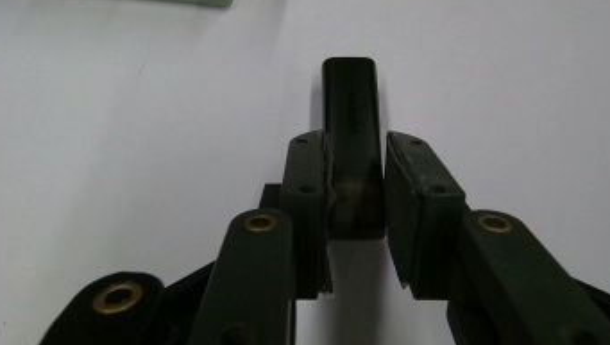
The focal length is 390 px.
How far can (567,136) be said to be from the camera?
0.425ft

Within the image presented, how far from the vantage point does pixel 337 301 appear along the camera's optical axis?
0.108 metres

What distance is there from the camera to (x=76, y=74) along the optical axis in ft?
0.464

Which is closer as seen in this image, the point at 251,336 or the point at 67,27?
the point at 251,336

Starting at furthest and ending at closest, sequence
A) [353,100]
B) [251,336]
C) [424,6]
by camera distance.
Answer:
[424,6] → [353,100] → [251,336]

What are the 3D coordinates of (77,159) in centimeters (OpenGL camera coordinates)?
(-7.2, 0.4, -12.7)

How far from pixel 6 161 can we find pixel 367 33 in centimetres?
13.1

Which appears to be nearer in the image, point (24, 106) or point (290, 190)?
point (290, 190)

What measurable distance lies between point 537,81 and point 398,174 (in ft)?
0.304

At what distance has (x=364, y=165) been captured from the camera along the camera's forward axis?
99 mm

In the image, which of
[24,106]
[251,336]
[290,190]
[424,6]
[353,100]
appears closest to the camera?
[251,336]

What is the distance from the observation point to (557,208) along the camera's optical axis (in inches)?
4.66

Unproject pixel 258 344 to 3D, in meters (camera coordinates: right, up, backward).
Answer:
(-0.005, -0.021, -0.047)

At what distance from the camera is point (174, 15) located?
15.4 centimetres

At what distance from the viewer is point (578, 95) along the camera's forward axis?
0.137 m

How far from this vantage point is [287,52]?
0.146m

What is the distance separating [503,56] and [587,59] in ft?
0.112

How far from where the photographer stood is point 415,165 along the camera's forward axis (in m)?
0.083

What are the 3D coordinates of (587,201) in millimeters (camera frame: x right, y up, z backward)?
(91, -9, -119)

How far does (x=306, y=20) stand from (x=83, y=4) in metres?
0.088

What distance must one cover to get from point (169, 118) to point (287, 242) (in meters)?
0.086

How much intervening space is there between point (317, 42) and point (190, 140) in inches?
2.39

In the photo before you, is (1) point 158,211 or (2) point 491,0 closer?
(1) point 158,211
